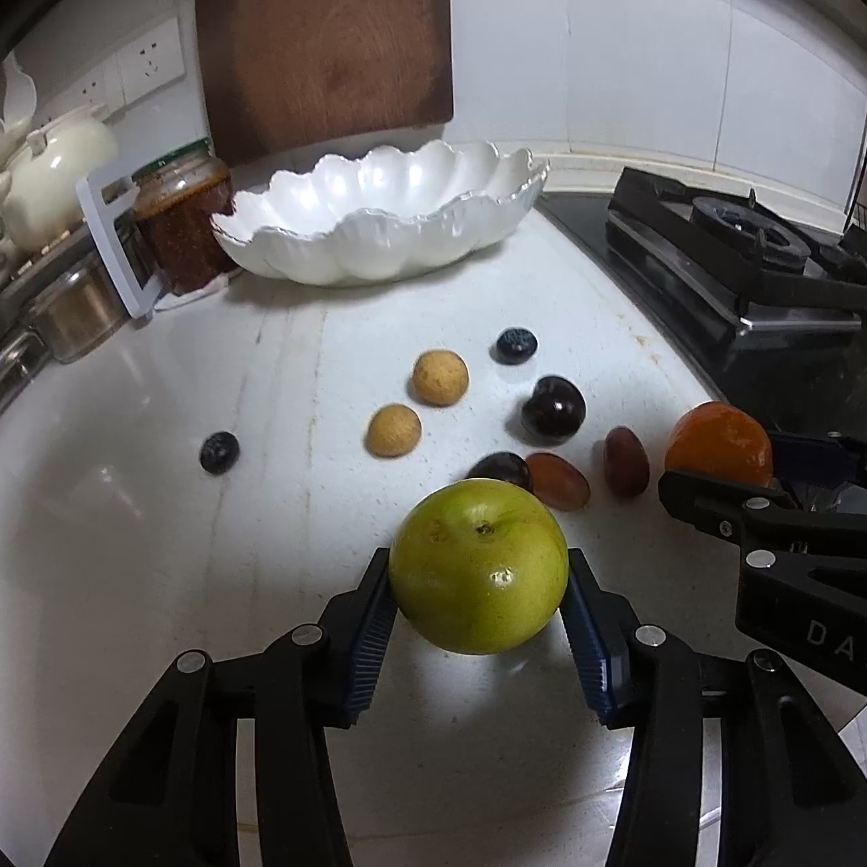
breadth of the green apple: 4.3cm
the white scalloped bowl vs the green apple farther: the white scalloped bowl
direct distance the green apple at <480, 555>–the white scalloped bowl at <387, 215>: 19.0cm
the jar at <187, 185> depth (from camera): 22.7cm
